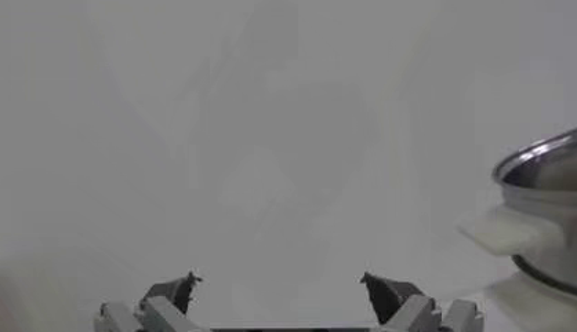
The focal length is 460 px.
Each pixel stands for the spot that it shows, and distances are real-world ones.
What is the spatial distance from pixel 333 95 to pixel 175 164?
234mm

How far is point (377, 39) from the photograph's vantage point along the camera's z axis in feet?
2.012

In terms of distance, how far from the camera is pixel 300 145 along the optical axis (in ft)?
2.061

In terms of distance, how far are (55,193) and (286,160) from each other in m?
0.326

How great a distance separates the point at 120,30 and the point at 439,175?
47.6cm

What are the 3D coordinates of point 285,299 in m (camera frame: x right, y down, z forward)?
(-0.006, 0.198, 0.667)

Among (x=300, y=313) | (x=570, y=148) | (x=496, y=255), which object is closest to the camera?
(x=496, y=255)

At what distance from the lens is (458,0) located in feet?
2.009

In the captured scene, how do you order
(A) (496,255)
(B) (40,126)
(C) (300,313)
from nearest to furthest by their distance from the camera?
(A) (496,255) < (B) (40,126) < (C) (300,313)

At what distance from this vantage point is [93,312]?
64.5 cm

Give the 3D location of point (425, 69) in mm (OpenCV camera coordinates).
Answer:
(182, -128, 623)

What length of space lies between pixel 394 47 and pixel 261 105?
191 millimetres

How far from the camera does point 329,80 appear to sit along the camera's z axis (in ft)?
2.026

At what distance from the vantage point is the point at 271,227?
2.116ft

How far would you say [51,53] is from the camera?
1.920ft

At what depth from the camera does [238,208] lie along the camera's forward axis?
63.6 cm

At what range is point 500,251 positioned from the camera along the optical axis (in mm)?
328

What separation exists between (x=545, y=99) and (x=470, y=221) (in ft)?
1.156

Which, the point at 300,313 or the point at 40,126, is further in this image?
the point at 300,313

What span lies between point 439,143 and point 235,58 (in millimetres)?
302

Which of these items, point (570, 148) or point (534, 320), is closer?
point (534, 320)

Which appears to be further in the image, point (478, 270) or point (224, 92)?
point (478, 270)

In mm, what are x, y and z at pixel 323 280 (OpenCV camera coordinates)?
(50, 167, 665)
